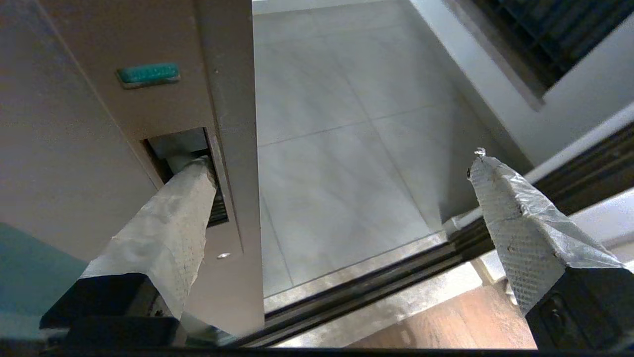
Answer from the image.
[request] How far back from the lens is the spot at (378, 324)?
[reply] I'd say 110 cm.
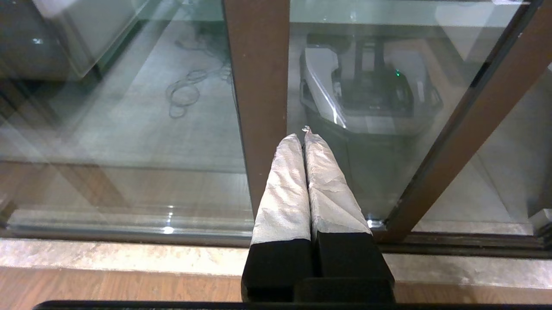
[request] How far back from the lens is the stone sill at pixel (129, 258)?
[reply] I'd say 102 cm.
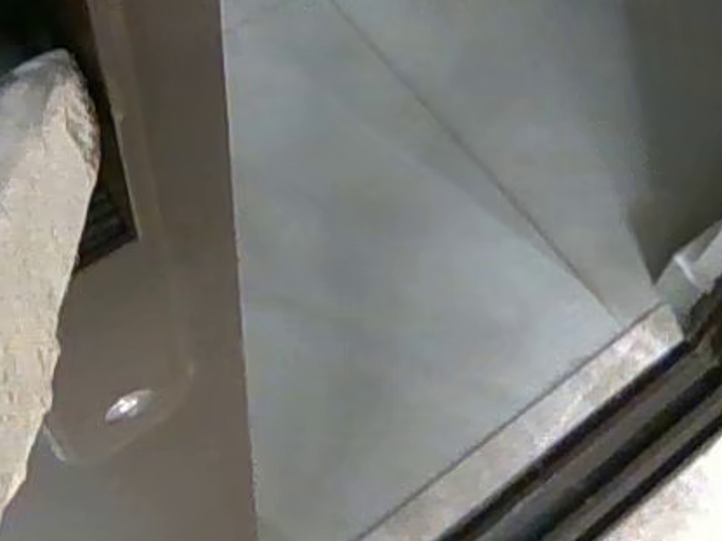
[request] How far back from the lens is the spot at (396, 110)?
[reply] I'd say 142 cm.
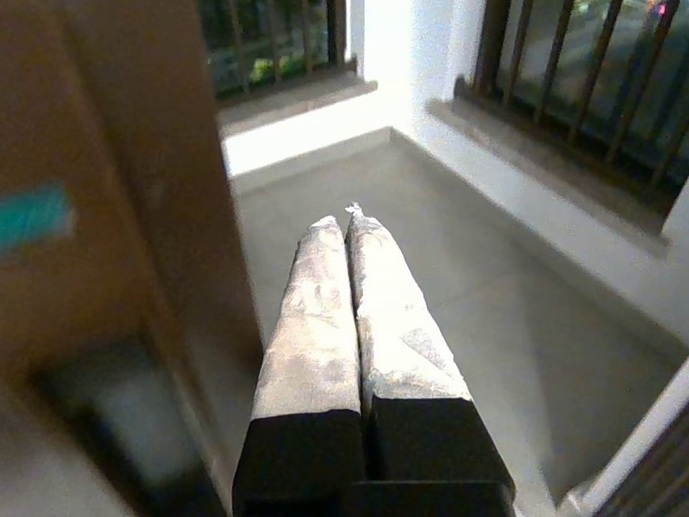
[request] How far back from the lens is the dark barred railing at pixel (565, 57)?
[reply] I'd say 154 cm.
